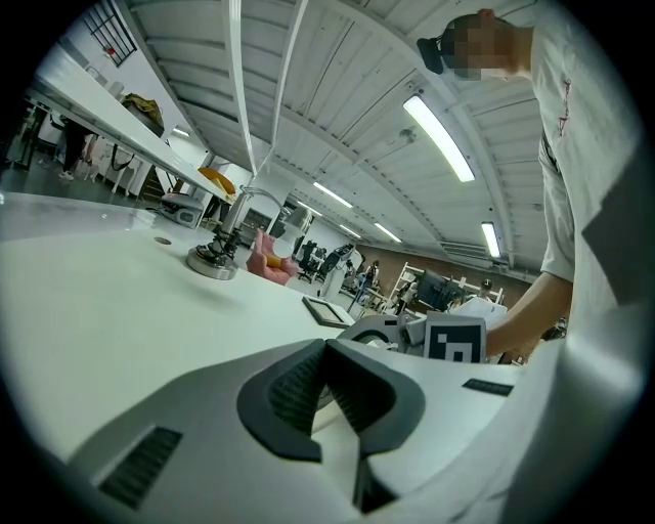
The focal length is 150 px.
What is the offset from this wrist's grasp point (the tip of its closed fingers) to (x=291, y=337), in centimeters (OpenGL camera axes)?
(-7.6, -10.6, -17.9)

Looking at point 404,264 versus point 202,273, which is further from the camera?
point 404,264

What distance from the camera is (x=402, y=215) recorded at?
12.680 feet

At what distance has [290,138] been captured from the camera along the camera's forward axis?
9.275 feet

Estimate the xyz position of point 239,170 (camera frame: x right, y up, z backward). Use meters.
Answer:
(-2.611, 2.725, -4.029)

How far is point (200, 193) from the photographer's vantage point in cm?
140.0

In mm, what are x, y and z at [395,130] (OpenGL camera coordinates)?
(972, 1766, -1650)

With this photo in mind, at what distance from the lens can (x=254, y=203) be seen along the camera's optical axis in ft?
15.03

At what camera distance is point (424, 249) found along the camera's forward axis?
13.856 feet

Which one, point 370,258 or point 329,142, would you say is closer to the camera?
point 329,142

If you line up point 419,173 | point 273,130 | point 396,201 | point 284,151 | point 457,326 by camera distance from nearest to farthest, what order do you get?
point 457,326 < point 273,130 < point 419,173 < point 396,201 < point 284,151

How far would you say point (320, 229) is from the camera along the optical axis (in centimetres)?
454.2

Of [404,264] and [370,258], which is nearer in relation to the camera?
[404,264]

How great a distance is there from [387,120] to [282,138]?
2395mm

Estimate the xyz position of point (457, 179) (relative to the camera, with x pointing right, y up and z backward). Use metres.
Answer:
(2.065, 1.229, -1.797)

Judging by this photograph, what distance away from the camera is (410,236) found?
453.8 cm

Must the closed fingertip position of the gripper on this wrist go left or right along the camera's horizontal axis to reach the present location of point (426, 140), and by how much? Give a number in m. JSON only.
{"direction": "right", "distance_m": 1.343}

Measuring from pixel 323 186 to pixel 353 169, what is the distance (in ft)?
3.02

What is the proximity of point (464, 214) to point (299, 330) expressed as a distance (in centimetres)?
365.9

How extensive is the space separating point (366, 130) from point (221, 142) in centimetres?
200.1

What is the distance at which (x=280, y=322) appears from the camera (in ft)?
1.06

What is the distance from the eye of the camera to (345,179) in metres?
3.58

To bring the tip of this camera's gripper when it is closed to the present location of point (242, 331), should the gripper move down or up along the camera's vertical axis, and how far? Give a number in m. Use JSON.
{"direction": "down", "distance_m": 0.071}

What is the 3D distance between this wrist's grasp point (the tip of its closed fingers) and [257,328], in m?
0.22

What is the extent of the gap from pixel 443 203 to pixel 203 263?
360.3 cm

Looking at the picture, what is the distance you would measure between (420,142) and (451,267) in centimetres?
365.0

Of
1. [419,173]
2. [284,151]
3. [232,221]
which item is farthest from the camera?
[284,151]
